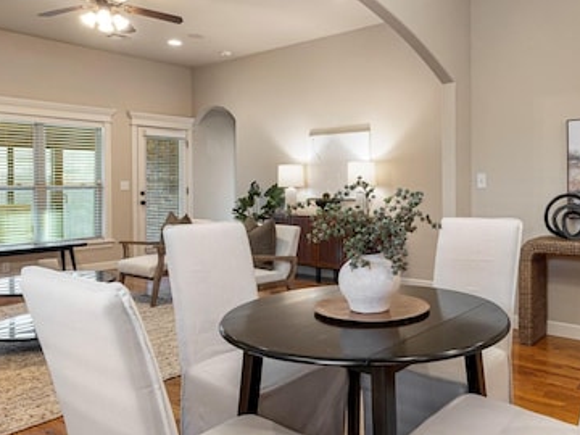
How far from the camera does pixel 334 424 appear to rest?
209cm

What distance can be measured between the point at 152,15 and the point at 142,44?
248cm

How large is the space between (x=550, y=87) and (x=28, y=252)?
560 centimetres

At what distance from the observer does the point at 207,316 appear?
220 cm

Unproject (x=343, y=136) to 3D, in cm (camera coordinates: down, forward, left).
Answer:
(-94, 591, -63)

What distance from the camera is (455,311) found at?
68.3 inches

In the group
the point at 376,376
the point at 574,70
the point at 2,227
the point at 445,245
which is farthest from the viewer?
the point at 2,227

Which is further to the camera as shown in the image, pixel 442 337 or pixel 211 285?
pixel 211 285

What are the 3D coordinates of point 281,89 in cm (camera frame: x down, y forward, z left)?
(-164, 668, 9)

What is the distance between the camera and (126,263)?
5505 millimetres

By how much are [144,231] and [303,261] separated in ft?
9.47

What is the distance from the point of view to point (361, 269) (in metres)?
1.73

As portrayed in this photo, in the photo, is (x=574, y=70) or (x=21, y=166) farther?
(x=21, y=166)

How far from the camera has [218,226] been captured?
2331 mm

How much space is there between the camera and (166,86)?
25.6 feet

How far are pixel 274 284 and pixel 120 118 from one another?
12.2ft

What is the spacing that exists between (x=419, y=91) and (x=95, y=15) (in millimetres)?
2992

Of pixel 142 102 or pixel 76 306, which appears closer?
pixel 76 306

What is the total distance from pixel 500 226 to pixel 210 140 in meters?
6.71

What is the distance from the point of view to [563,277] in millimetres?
3588

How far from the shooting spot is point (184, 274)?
2156 millimetres

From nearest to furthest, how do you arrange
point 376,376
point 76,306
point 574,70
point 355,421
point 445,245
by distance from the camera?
1. point 76,306
2. point 376,376
3. point 355,421
4. point 445,245
5. point 574,70

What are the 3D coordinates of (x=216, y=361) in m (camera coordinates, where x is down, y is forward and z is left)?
(0.55, 2.12, 0.27)
